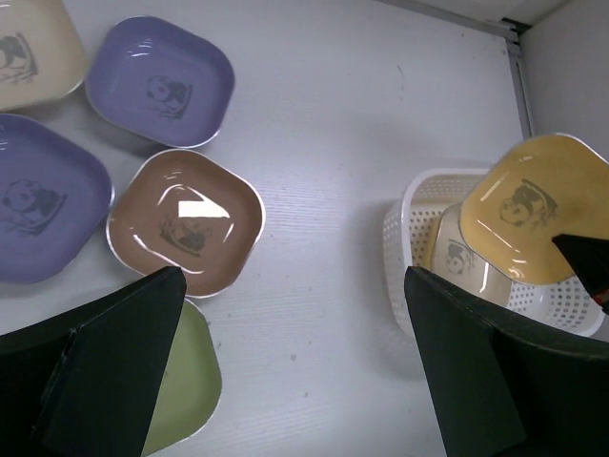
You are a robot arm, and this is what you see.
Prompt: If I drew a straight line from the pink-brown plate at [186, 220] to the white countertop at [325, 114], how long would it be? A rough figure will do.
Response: Around 243 mm

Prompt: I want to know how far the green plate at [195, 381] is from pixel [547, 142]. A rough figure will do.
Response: Around 426 mm

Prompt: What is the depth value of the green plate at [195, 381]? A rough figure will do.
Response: Around 391 mm

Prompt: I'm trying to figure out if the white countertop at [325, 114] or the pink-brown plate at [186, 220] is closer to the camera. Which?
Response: The pink-brown plate

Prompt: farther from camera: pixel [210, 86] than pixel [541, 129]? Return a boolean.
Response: False

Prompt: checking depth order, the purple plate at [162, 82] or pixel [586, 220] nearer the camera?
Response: Pixel [586, 220]

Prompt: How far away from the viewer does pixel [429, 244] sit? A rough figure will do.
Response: Around 532 mm

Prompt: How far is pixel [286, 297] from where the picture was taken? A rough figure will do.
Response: Around 449 mm

